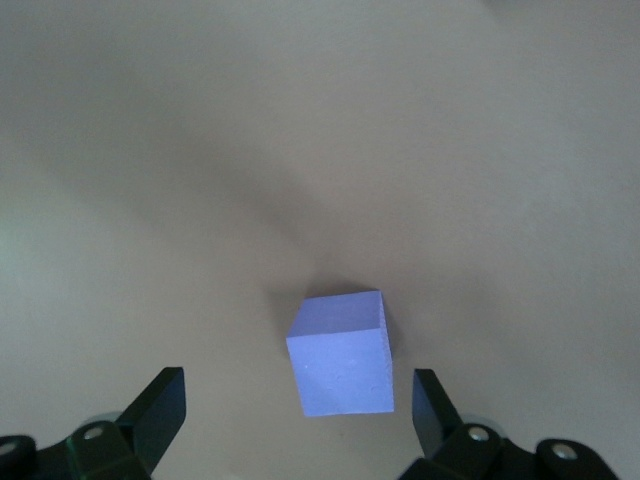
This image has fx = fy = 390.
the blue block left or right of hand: right
